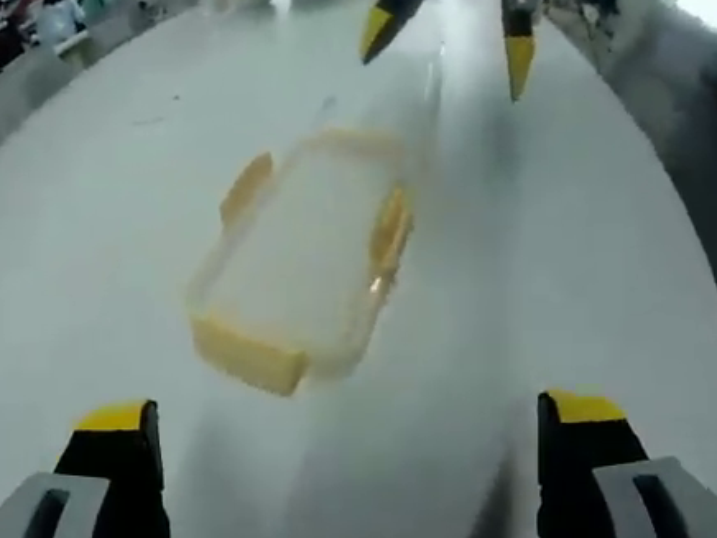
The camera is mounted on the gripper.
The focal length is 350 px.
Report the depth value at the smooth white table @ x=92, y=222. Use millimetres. 249 millimetres
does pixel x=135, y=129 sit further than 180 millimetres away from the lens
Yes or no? Yes
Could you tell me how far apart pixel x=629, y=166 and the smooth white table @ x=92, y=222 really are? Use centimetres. 51.0 centimetres
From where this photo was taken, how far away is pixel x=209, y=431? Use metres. 0.153 metres
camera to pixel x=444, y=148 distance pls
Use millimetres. 271 millimetres
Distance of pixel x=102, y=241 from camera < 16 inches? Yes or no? Yes
